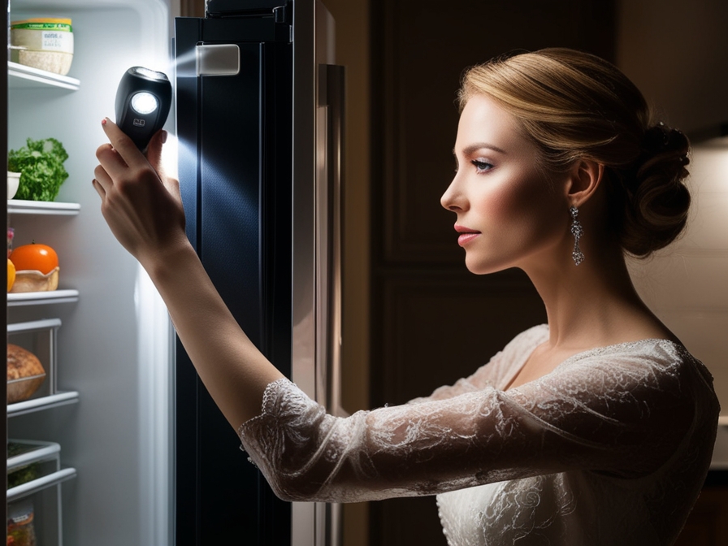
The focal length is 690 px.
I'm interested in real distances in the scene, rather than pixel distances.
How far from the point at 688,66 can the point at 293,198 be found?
193cm

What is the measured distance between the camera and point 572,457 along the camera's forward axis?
84 cm

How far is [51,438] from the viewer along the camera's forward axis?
103cm

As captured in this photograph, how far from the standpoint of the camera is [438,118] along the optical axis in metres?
2.40

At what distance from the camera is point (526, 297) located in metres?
2.41

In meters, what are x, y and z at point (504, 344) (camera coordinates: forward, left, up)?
(2.40, -0.49, -0.25)

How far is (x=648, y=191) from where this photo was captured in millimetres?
995

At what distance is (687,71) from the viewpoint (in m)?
2.29

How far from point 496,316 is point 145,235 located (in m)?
1.80

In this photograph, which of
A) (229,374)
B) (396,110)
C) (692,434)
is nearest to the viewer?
(229,374)

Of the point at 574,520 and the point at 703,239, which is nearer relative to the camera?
the point at 574,520

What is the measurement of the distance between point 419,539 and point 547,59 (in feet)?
6.24

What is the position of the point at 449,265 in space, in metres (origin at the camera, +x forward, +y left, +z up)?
(2.43, -0.30, 0.03)

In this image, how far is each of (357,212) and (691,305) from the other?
1.21m

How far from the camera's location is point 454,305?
2.43 m

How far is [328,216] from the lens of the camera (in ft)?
2.96

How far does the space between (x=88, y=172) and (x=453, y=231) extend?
1.57 metres

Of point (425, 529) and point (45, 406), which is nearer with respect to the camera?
point (45, 406)

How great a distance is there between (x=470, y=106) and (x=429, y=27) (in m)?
1.52

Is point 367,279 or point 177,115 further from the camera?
point 367,279

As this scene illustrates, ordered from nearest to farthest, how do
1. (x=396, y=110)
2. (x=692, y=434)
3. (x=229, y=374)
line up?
1. (x=229, y=374)
2. (x=692, y=434)
3. (x=396, y=110)

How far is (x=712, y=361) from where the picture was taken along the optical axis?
2.42 m

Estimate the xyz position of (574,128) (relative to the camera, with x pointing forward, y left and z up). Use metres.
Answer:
(0.93, -0.28, 0.20)
